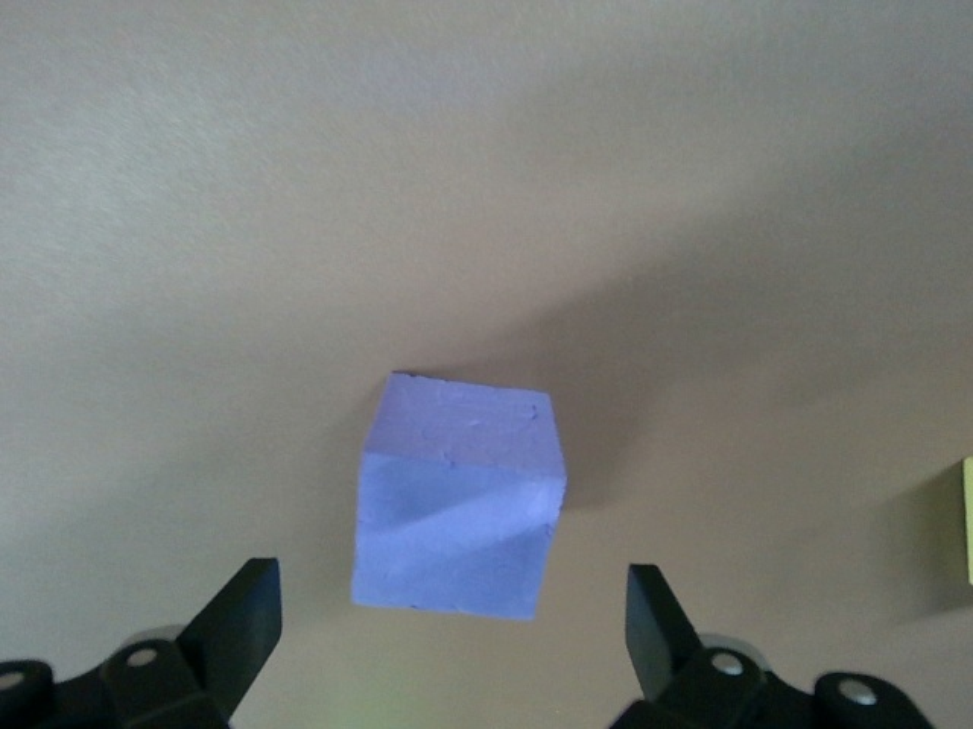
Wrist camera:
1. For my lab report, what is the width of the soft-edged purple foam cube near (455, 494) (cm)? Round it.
6 cm.
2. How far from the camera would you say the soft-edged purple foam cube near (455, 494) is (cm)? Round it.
18 cm.
